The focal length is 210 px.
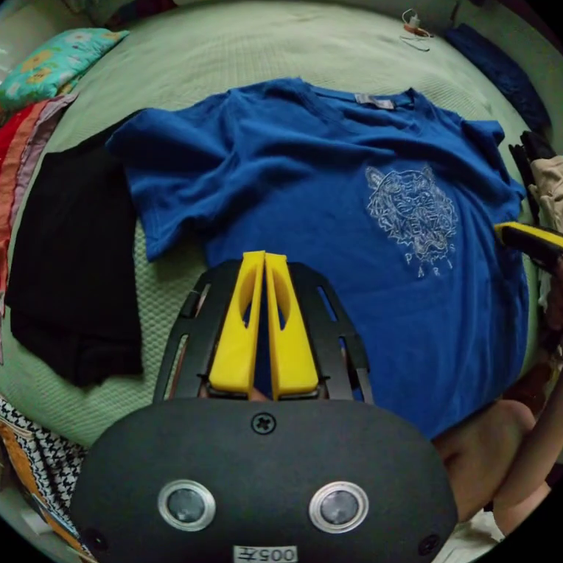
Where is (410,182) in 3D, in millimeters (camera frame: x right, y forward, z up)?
(183, 237, 134)

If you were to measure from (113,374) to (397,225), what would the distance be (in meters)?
0.404

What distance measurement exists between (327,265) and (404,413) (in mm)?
213

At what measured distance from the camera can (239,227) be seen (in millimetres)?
210

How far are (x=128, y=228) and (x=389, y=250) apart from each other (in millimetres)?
313

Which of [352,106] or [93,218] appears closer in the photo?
[93,218]

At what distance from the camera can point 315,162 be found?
0.749 ft

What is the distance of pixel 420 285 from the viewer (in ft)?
0.726

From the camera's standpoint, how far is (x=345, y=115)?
241 millimetres

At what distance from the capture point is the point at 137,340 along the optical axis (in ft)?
0.641

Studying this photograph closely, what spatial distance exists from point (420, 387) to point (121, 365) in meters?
0.364

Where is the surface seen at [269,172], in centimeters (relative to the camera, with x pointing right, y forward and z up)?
(-1.3, 22.0, 12.6)

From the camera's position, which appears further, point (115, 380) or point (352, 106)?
point (352, 106)

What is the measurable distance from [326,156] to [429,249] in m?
0.178

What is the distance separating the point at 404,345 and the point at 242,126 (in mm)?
342

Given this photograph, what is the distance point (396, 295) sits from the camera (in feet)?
0.718

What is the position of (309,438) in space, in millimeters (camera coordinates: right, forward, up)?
(8, 47, -43)

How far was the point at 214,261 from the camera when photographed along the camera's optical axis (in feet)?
0.675

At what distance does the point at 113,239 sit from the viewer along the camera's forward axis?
0.644 feet

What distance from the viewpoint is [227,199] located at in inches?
8.25

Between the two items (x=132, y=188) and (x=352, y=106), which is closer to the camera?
(x=132, y=188)
